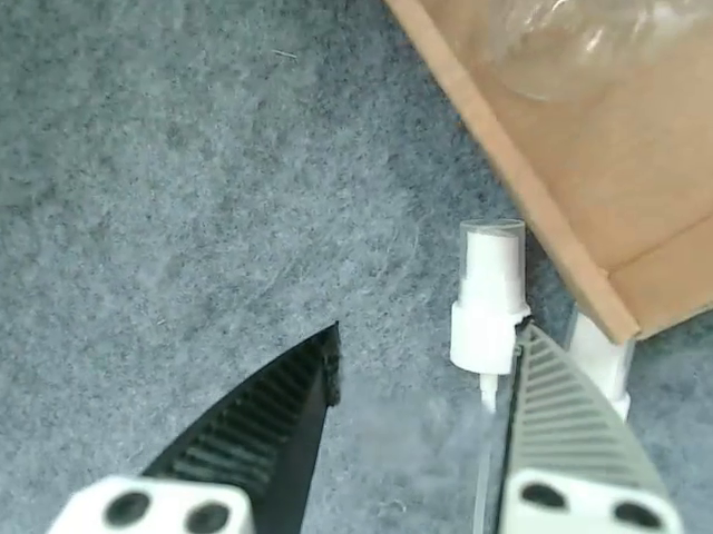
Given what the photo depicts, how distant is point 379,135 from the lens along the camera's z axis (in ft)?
0.49

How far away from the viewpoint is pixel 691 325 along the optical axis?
0.15 meters

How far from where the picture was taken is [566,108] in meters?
0.14

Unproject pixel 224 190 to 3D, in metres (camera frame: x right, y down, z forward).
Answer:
(-0.042, -0.024, 0.161)

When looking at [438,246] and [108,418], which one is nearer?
[438,246]

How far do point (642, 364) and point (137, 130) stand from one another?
0.17 metres

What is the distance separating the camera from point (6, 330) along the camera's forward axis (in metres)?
0.19

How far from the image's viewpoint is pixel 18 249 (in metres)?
0.18

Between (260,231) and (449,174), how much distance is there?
0.205 feet

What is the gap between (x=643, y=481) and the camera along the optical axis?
0.08 metres

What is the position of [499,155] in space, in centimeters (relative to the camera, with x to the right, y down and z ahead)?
(3.0, -2.3, 10.6)

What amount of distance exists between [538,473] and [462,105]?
0.07m

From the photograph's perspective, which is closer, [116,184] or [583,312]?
[583,312]

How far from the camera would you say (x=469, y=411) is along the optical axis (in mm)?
165

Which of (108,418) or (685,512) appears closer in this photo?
(685,512)

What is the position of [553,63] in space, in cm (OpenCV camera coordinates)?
(5.3, -5.5, 13.6)

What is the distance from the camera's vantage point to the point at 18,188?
0.17 metres

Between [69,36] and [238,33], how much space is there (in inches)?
2.23

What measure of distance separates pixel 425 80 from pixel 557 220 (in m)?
0.06

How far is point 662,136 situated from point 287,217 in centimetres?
10.8

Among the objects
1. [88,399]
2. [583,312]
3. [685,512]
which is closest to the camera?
[583,312]

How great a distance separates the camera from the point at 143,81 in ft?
0.52

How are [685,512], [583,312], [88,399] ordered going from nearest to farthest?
[583,312] < [685,512] < [88,399]
